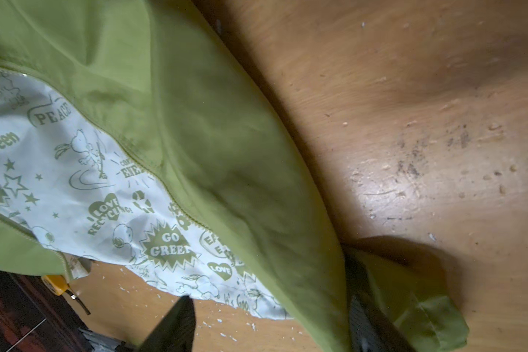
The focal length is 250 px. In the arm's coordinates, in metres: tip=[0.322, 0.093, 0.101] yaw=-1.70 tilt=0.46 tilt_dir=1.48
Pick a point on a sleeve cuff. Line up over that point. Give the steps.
Sleeve cuff: pixel (436, 327)
Going straight down, the gripper lands at: (315, 208)
Error right in the picture ≈ 0.076 m
Error up in the picture ≈ -0.051 m
Picture right, in the arm's axes = (cos(yaw), sin(yaw)) = (cos(-1.70), sin(-1.70)) = (-0.129, -0.992)
Picture up, in the arm's axes = (-sin(yaw), cos(yaw)) = (0.992, -0.129)
Move = error right * picture right + error up * picture up = 0.076 * (-0.129, -0.992) + (-0.051) * (0.992, -0.129) = (-0.060, -0.069) m
New position = tip + move = (0.322, 0.093) + (-0.060, -0.069) = (0.262, 0.024) m
Length of the move = sqrt((-0.060)^2 + (-0.069)^2) = 0.091 m
Already lined up (within 0.02 m)? 0.091 >= 0.02, so no
